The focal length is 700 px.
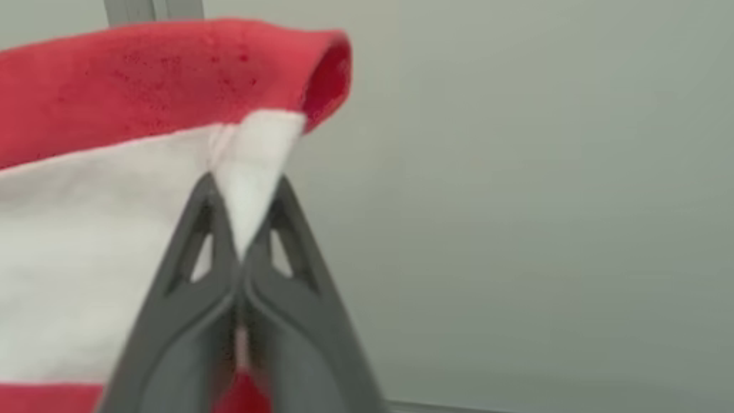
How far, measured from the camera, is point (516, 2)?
1.420 ft

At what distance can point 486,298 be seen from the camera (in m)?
0.59

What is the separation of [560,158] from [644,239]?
9.3 centimetres

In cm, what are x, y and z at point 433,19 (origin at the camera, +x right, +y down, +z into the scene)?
(4.0, -11.4, 43.9)

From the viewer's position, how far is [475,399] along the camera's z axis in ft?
2.18

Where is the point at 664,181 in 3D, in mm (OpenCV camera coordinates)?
(190, -18, 512)

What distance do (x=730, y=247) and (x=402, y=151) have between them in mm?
233

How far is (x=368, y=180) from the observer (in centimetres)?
51.2

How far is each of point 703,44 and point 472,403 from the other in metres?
0.36

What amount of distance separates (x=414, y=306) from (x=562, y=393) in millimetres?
154

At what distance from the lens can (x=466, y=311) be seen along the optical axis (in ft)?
1.96

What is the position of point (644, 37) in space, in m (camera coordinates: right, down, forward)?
(0.159, -0.100, 0.446)

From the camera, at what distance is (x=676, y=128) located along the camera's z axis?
0.48 meters

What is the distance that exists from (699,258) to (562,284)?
0.298ft

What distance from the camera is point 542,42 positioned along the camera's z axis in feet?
1.47

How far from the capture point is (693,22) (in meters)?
0.44

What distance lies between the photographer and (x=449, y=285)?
1.905 ft
